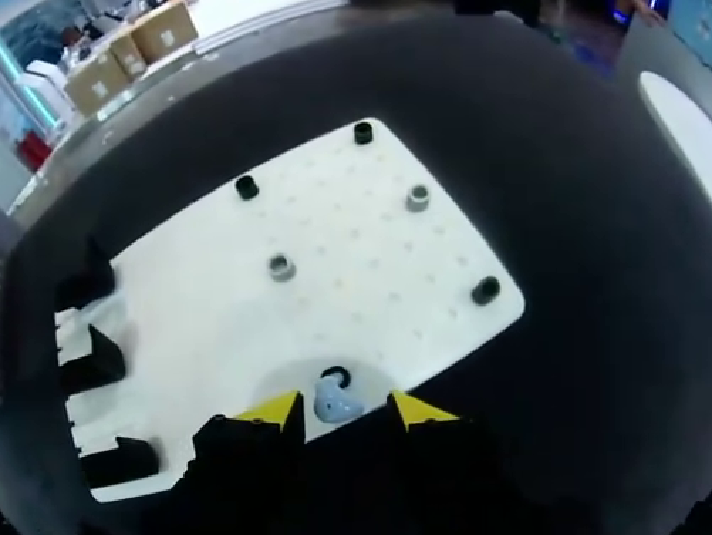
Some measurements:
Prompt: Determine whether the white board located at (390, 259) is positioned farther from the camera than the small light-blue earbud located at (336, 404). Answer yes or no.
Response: Yes.

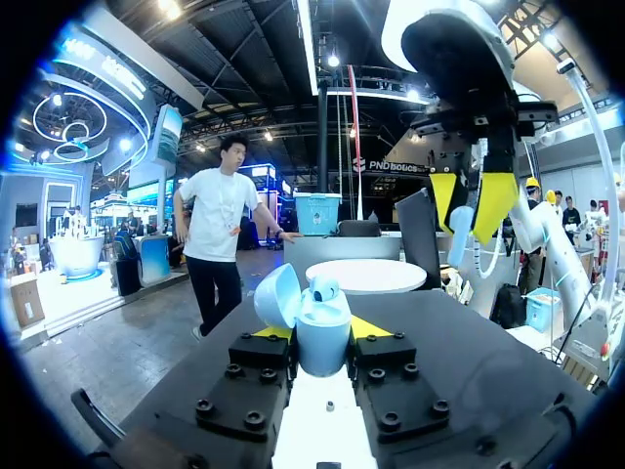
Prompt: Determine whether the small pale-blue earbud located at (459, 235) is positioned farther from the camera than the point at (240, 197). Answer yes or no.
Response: No.

